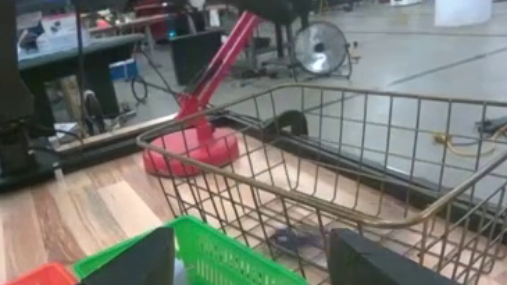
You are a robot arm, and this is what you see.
Q: What is the vertical displacement of the green basket at (231, 273) from the gripper axis in the gripper frame (cm)? Tell me briefly.
A: 15.3 cm down relative to the gripper axis.
Q: How far away does the green basket at (231, 273) sit from the point where this was shot (cm)? Tell me briefly.
A: Close to 36.7 cm.
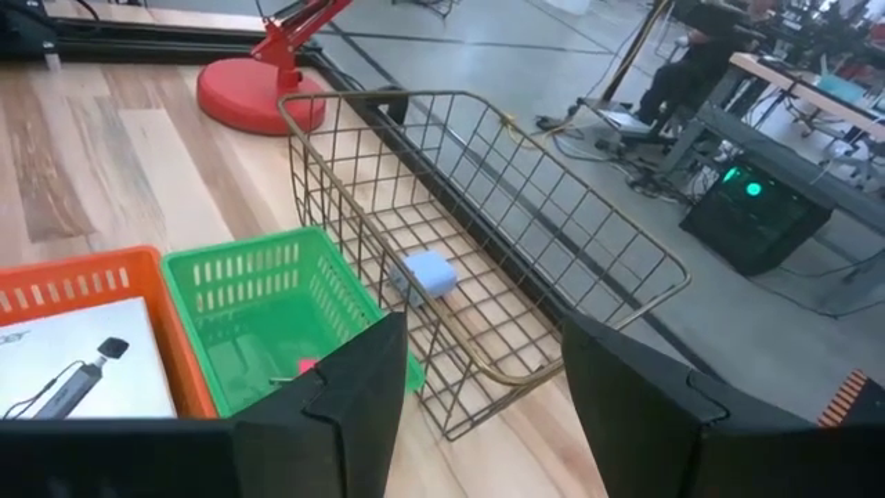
Q: How far away does the green basket at (274, 303) sit from the point where this was shot (cm)? Tell me briefly.
A: Close to 34.6 cm.
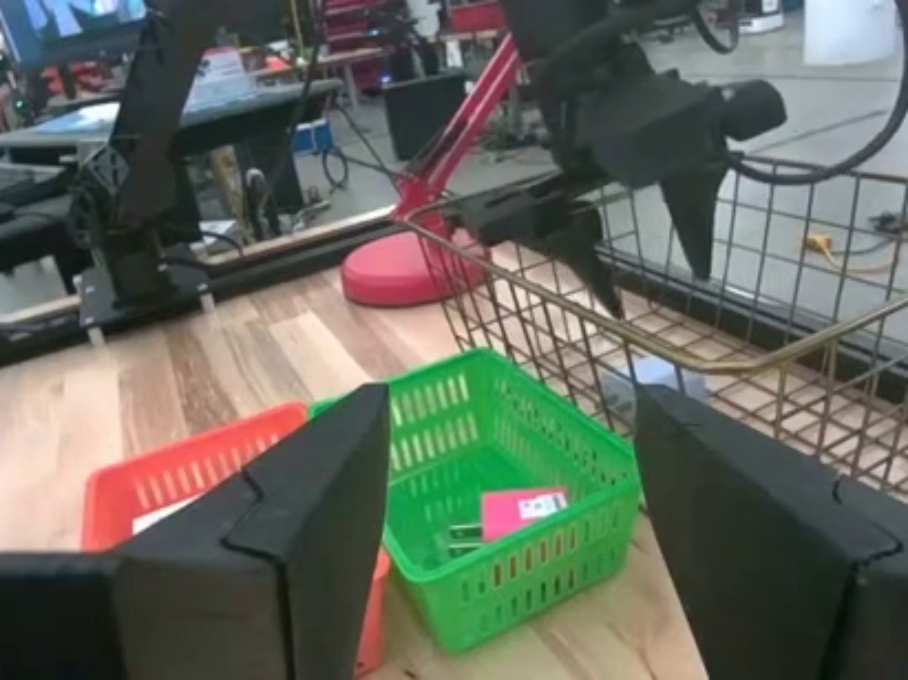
Q: How far away does the green basket at (491, 436) sit from the point where this was shot (cm)? Tell me briefly.
A: Close to 41.7 cm.
